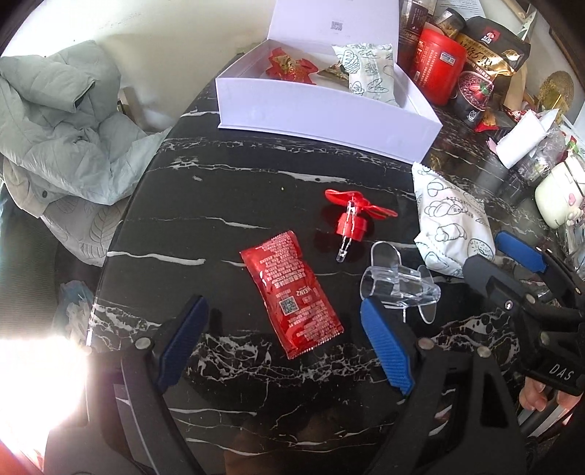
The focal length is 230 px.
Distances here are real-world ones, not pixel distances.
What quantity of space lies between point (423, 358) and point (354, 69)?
0.294m

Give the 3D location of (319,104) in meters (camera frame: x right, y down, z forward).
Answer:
(0.030, -0.116, 0.177)

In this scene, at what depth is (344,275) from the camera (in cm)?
14.5

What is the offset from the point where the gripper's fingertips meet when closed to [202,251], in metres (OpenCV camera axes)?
(-0.057, -0.022, 0.017)

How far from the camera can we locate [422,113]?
0.196m

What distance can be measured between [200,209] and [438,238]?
0.176 metres

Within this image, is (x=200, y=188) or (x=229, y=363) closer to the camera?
(x=229, y=363)

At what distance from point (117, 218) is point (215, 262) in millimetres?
502

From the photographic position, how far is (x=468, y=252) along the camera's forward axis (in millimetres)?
122

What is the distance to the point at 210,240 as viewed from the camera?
0.152m

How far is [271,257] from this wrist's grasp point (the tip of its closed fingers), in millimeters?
24

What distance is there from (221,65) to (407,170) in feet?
1.942

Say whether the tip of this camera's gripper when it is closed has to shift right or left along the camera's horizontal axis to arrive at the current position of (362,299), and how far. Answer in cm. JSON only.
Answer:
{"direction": "right", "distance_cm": 4.9}

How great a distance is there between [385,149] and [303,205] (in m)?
0.115

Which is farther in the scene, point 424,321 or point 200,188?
point 200,188

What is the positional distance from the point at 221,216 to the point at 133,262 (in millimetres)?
77

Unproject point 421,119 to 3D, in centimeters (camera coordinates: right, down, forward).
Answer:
(12.7, -10.7, 16.0)

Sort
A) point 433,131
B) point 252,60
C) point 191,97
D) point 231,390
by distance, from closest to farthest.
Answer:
point 231,390 < point 433,131 < point 252,60 < point 191,97

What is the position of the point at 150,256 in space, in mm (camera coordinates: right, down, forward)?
(-98, 16, 142)

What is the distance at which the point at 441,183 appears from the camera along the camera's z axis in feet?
0.491

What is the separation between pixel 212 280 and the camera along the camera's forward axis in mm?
138

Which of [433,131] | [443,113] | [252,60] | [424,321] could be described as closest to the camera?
[424,321]

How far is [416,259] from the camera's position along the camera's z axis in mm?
154

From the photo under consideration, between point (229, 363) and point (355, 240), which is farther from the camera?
point (355, 240)

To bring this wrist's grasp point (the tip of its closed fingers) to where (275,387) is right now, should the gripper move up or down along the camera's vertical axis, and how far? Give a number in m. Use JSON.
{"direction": "down", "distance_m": 0.054}

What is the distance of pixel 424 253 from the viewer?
13.8 cm

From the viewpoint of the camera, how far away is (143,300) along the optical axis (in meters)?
0.126
